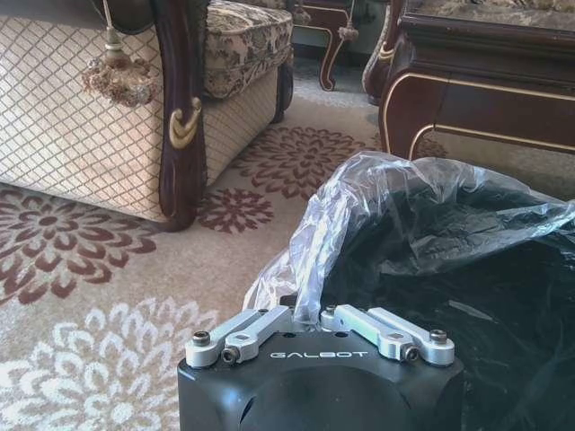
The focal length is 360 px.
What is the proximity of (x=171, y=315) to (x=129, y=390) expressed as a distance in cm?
15.1

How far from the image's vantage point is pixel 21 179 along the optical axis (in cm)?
84.5

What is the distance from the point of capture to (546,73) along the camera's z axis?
63.7 cm

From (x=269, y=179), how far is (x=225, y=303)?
1.716 ft

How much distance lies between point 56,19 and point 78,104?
22.0 centimetres

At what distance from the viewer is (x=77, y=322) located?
649 mm

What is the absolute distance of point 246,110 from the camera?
3.686 ft

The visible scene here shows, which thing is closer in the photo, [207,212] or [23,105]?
[23,105]

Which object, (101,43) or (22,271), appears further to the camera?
(22,271)

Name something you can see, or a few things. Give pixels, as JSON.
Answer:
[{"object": "black trash bin", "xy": [449, 270]}]

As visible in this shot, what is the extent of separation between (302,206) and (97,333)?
596mm

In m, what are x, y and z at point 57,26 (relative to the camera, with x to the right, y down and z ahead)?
(-0.426, -0.357, 0.647)

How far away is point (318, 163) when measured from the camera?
1256 mm

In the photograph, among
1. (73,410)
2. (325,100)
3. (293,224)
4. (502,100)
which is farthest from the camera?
(325,100)

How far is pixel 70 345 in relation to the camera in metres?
0.61

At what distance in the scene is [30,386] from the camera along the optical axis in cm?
54.9

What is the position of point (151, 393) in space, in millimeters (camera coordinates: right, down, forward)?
(-216, 275, 556)

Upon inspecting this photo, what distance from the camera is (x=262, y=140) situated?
1376mm
